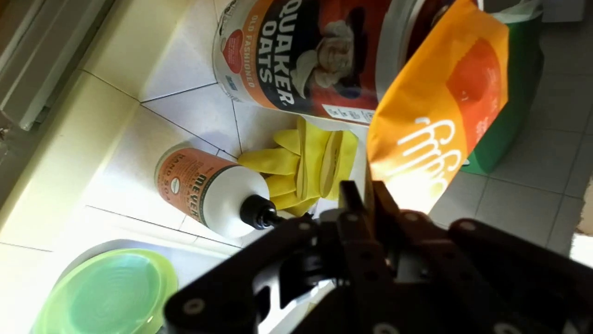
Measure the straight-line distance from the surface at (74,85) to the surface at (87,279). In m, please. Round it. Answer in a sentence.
Going straight from the surface at (74,85) to the surface at (87,279) covers 0.19 m.
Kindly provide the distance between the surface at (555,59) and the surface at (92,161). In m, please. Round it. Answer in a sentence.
The surface at (555,59) and the surface at (92,161) are 0.75 m apart.
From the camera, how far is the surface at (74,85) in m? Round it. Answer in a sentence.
Along the camera's viewing axis, the surface at (74,85) is 0.29 m out.
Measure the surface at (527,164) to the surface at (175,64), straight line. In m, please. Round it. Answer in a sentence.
The segment joining the surface at (527,164) and the surface at (175,64) has a length of 0.59 m.
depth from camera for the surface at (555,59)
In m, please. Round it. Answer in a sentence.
The camera is separated from the surface at (555,59) by 0.62 m.
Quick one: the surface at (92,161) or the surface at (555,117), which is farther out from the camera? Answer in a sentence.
Between the surface at (555,117) and the surface at (92,161), the more distant from the lens is the surface at (555,117).
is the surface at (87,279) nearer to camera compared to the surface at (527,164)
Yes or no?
Yes
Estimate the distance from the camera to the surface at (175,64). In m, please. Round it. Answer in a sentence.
The surface at (175,64) sits 0.35 m from the camera.
